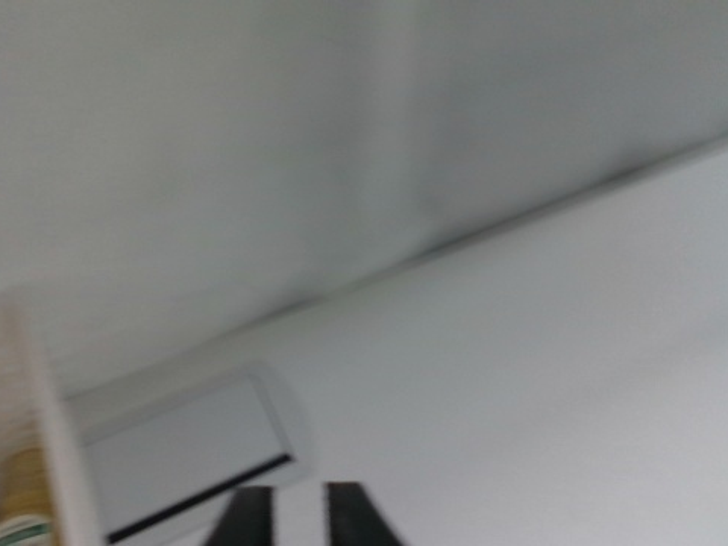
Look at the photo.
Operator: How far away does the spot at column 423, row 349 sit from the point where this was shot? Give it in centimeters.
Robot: 54.6 cm
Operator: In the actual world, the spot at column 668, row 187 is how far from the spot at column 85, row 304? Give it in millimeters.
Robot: 510 mm
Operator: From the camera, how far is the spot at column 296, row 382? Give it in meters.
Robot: 0.539 m
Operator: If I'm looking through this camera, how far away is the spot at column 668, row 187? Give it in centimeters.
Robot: 64.1 cm
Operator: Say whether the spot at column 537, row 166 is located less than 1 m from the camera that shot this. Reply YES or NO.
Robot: YES
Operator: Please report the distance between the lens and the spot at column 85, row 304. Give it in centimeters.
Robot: 48.5 cm
